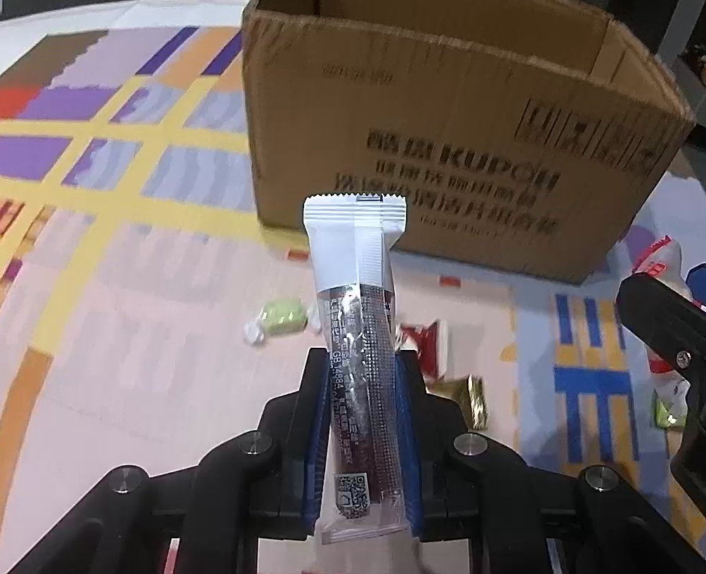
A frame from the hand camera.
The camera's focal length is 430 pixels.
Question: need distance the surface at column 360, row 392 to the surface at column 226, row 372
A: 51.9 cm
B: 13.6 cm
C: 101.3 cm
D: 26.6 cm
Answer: B

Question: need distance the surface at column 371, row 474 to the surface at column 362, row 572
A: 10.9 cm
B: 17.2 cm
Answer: A

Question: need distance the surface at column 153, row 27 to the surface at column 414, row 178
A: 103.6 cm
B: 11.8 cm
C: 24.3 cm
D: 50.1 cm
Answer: D

